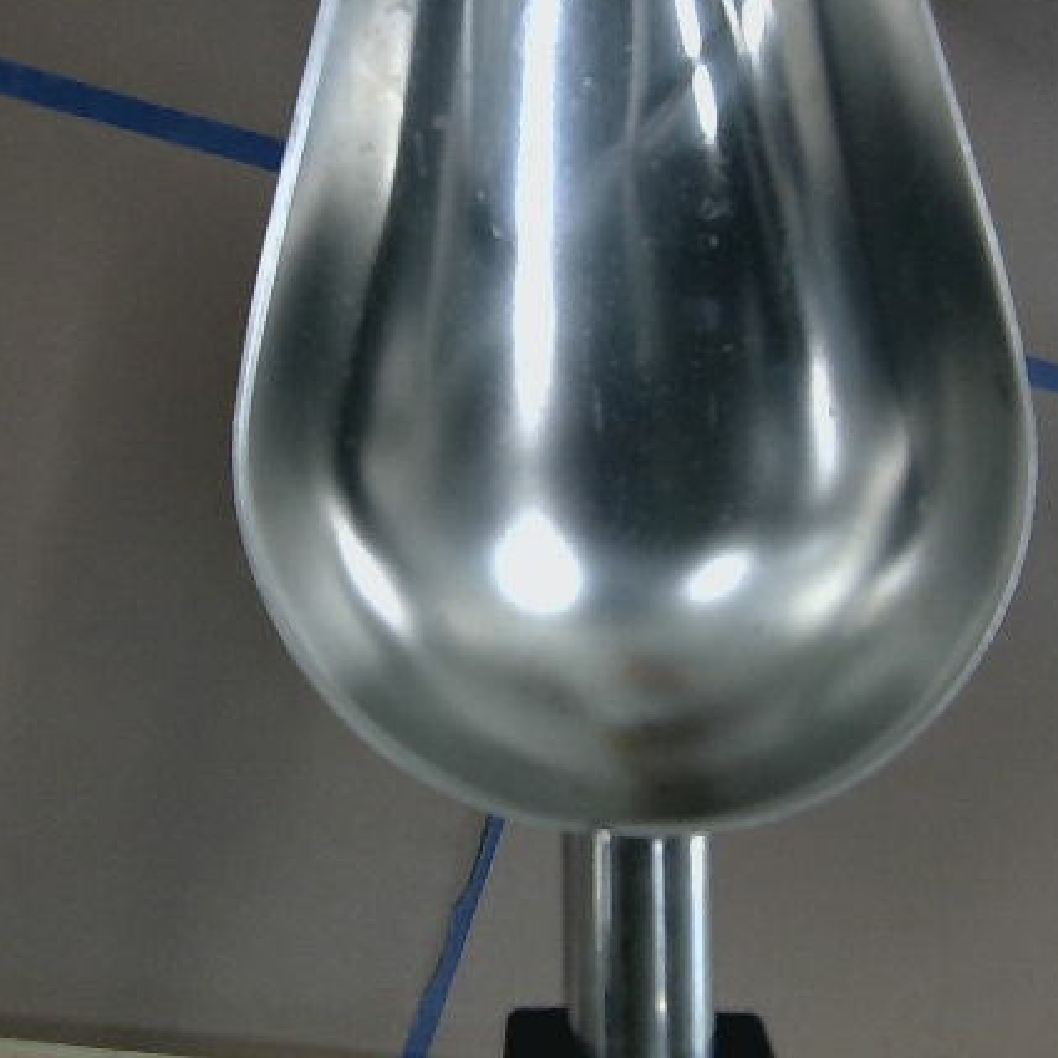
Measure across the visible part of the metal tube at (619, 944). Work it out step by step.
Real size ≈ 1.6 cm
Endpoints: (566, 944), (708, 944)
Apparent size = 708 - 566 = 142 px
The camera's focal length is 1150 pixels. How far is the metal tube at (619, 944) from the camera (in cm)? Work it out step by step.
Distance from the camera = focal length * real size / apparent size = 1150 * 1.6 / 142 = 13.0 cm
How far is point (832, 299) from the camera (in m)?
0.173
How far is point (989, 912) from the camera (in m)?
0.485
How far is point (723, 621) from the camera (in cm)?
15.1
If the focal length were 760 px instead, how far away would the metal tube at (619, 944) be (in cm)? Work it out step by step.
Distance from the camera = focal length * real size / apparent size = 760 * 1.6 / 142 = 8.6 cm
